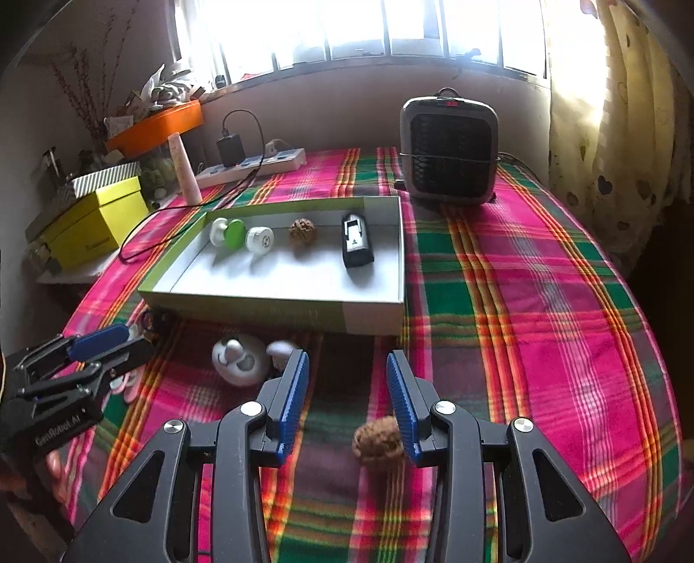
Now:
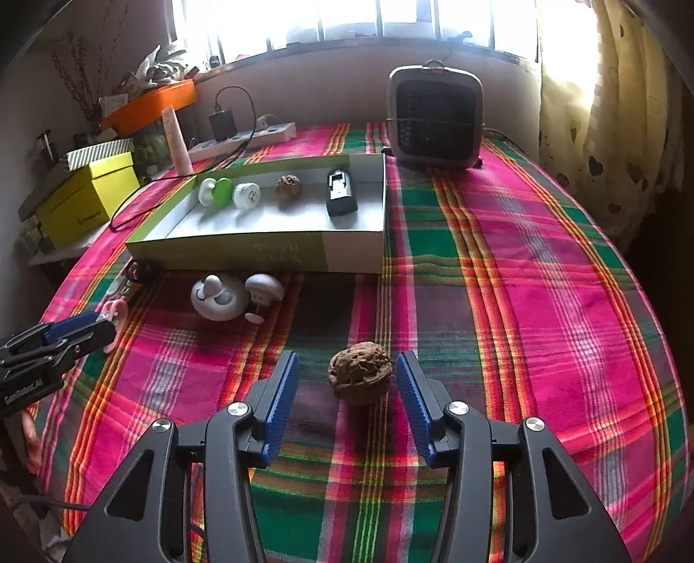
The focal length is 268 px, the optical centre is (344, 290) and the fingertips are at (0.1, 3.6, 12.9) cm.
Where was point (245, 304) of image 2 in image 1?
[267, 369]
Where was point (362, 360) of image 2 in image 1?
[384, 438]
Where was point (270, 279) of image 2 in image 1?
[292, 348]
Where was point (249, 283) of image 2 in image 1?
[270, 351]
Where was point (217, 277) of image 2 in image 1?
[238, 342]
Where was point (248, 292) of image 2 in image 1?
[270, 358]
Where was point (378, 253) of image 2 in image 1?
[396, 317]
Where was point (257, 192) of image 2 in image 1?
[271, 237]
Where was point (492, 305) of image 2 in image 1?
[505, 366]
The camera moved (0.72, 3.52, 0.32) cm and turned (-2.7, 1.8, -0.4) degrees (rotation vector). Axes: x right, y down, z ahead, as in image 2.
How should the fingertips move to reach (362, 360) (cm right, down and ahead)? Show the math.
Match in image 1: (384, 438)
Lens distortion: too large to triangulate
Depth ≈ 11.0 cm
Right of the camera = (x − centre x) × depth ÷ focal length = (362 − 344) × 11.0 ÷ 268 = 0.7 cm
Down from the camera = (y − centre y) × depth ÷ focal length = (360 − 290) × 11.0 ÷ 268 = 2.9 cm
Offset = (right, down, depth) − fingertips = (0.7, 2.9, 11.0) − (0.1, 3.6, 12.9) = (0.6, -0.7, -1.9) cm
Would closing now pinch that exact spot? maybe
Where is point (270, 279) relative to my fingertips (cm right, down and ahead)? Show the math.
Match in image 1: (292, 348)
Lens distortion: small
Corrected for the turn = (292, 348) rotated by (2.7, -1.8, 0.4) degrees = (283, 335)
Parallax in y = 335 − 279 = 56 px
Pixels from centre = 335 − 290 = 45 px
Depth = (focal length × move down − pixels from centre × move ahead) ÷ parallax = (268 × 3.52 − 45 × 0.32) ÷ 56 = (943.36 − 14.4) ÷ 56 = 928.96 ÷ 56 = 16.6 cm
Right of the camera = (x − centre x) × depth ÷ focal length = (270 − 344) × 16.6 ÷ 268 = -4.6 cm
Down from the camera = (y − centre y) × depth ÷ focal length = (279 − 290) × 16.6 ÷ 268 = -0.7 cm
Offset = (right, down, depth) − fingertips = (-4.6, -0.7, 16.6) − (0.1, 3.6, 12.9) = (-4.7, -4.3, 3.7) cm
Would closing now pinch that exact spot? no
